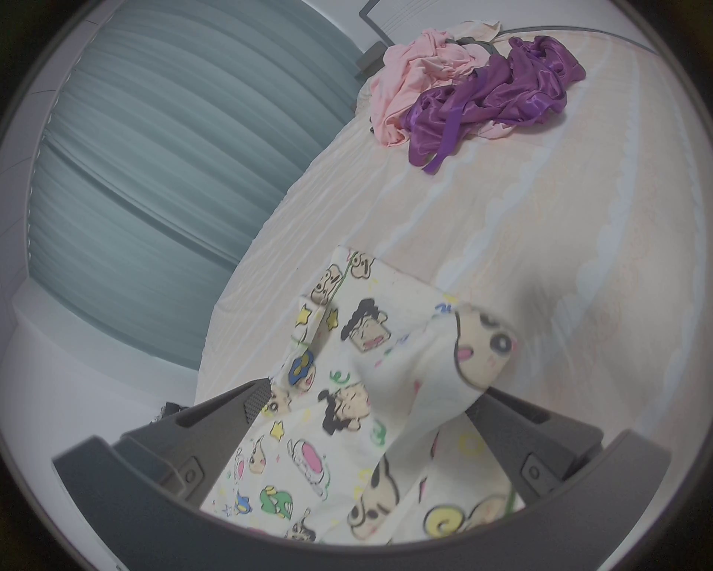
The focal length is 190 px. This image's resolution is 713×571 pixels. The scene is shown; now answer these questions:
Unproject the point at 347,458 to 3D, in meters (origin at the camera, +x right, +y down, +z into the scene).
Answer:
(-0.006, 0.129, 0.114)

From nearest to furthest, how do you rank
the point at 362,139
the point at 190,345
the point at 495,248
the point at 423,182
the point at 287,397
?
the point at 495,248
the point at 287,397
the point at 423,182
the point at 362,139
the point at 190,345

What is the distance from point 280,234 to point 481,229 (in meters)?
0.541

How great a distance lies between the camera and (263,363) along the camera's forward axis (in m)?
0.269

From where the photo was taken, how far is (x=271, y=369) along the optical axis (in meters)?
0.245

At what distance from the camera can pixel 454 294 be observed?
121 millimetres

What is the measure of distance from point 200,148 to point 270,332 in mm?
1323

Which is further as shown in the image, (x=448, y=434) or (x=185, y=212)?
(x=185, y=212)

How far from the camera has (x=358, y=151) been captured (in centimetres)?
41.0

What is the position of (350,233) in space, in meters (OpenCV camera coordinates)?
(-0.007, -0.070, 0.251)

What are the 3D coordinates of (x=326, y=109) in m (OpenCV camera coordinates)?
(-0.184, -1.115, 0.940)

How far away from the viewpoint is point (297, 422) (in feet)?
0.541

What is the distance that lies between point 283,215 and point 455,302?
69.1cm

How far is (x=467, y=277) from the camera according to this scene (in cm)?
11.9

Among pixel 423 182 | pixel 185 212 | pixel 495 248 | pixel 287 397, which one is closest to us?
pixel 495 248

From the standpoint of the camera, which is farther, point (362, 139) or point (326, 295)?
point (362, 139)

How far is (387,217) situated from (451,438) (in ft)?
0.675

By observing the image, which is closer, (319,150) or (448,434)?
(448,434)

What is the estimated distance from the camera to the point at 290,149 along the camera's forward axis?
3.349 feet

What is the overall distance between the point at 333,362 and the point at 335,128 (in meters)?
1.395

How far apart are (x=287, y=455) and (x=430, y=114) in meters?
0.416

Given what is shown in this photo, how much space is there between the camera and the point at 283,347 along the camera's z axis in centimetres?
24.6

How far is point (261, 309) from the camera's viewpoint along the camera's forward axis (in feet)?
1.235
